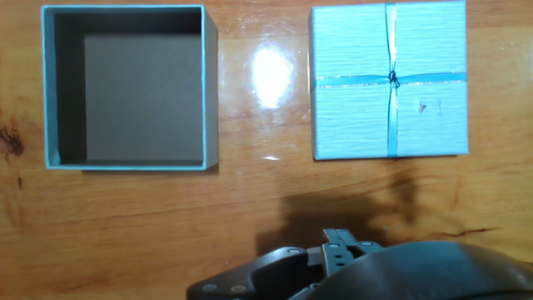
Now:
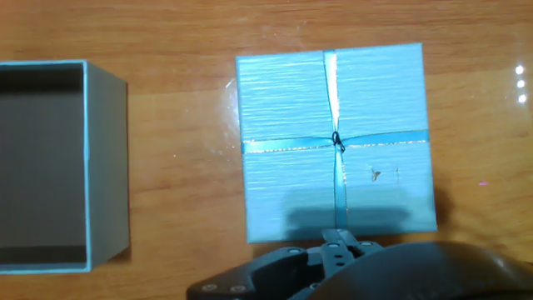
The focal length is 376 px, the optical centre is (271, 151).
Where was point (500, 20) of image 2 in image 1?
out of view
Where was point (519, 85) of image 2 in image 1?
out of view
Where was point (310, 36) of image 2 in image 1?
out of view
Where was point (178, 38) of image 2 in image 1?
out of view
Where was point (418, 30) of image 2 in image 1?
out of view
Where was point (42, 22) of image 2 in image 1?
out of view
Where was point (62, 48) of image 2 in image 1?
out of view
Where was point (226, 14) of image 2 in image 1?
out of view
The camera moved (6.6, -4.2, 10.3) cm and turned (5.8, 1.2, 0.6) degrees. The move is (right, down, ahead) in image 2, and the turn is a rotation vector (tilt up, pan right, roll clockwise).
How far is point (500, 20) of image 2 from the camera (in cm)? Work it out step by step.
In image 1: out of view, so can't triangulate
Depth: about 32.1 cm
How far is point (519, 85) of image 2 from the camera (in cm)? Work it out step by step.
In image 1: out of view, so can't triangulate
Depth: about 31.8 cm
